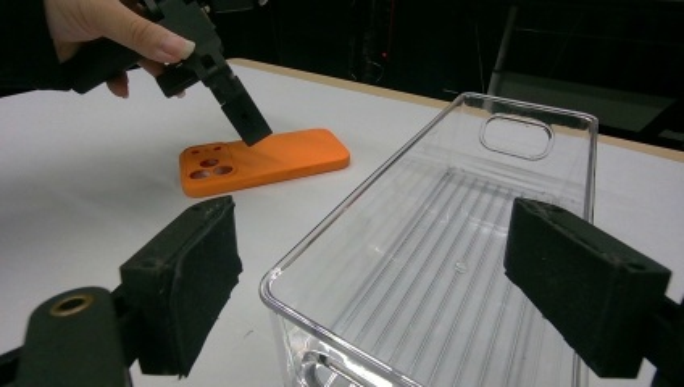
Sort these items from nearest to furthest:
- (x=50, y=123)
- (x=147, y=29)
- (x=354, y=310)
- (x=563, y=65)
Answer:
1. (x=354, y=310)
2. (x=147, y=29)
3. (x=50, y=123)
4. (x=563, y=65)

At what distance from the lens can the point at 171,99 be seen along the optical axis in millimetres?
477

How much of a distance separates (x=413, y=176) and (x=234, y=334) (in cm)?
14.7

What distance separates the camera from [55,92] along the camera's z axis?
0.487m

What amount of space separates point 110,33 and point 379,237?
0.213 meters

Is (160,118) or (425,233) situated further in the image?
(160,118)

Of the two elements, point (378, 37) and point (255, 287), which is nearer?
point (255, 287)

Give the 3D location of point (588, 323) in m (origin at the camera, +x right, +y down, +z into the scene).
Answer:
(0.049, 0.026, 0.069)

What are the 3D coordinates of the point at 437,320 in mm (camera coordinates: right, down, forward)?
(53, 70, 193)

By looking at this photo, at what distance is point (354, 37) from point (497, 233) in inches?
67.50

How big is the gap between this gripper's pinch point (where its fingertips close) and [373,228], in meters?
0.092

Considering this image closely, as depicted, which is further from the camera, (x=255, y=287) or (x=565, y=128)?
(x=565, y=128)

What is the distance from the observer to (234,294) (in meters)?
0.208

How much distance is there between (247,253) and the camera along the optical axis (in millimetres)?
236

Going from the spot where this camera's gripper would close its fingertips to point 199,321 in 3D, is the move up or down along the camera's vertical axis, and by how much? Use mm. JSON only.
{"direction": "down", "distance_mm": 21}

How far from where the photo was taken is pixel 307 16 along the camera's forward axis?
63.15 inches

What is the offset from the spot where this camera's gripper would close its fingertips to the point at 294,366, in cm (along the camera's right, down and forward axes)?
(-2.7, 5.9, 2.0)

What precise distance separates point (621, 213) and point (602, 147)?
0.130 m

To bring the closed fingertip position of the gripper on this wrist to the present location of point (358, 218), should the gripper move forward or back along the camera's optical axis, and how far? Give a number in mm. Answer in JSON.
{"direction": "forward", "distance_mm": 64}

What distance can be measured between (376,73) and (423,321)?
2028 millimetres

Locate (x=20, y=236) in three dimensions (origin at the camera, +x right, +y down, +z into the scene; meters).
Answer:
(-0.226, 0.031, 0.245)

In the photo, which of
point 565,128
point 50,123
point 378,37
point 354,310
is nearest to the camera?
point 354,310

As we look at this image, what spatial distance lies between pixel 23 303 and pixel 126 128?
9.86 inches

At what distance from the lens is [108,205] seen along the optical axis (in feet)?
0.907

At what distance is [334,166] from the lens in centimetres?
32.6

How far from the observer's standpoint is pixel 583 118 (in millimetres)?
251

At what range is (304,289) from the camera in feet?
0.481
